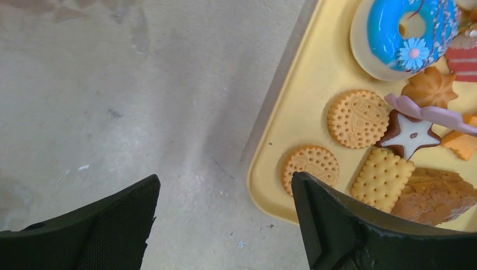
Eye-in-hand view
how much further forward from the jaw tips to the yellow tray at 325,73 8.5 centimetres
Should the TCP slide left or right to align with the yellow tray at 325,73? Right
